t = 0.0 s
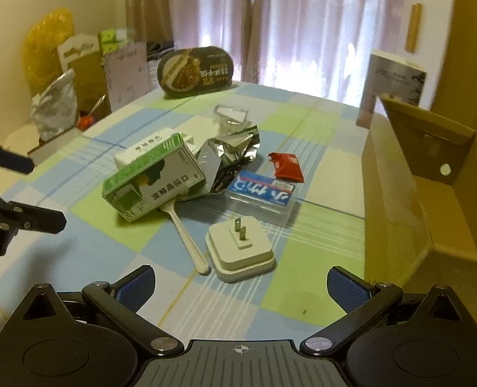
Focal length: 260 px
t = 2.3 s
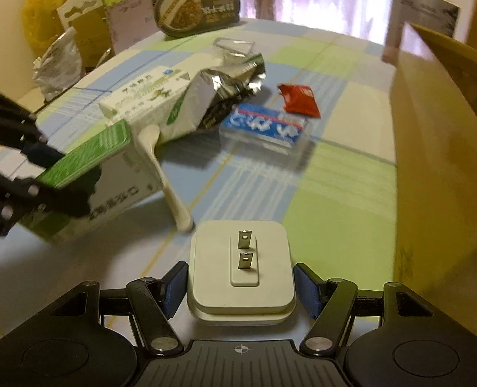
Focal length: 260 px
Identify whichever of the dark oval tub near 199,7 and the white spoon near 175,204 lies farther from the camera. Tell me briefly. The dark oval tub, I'd say.
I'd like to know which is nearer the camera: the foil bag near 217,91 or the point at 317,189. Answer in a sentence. The point at 317,189 is closer.
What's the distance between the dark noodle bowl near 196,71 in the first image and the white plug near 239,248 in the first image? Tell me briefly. Around 542 millimetres.
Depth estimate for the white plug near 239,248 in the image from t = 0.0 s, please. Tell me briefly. 256 millimetres from the camera.
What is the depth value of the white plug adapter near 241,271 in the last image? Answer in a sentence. Its depth is about 124 millimetres.
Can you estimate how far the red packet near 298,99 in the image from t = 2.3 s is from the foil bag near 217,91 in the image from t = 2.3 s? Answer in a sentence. I'd say 99 millimetres.
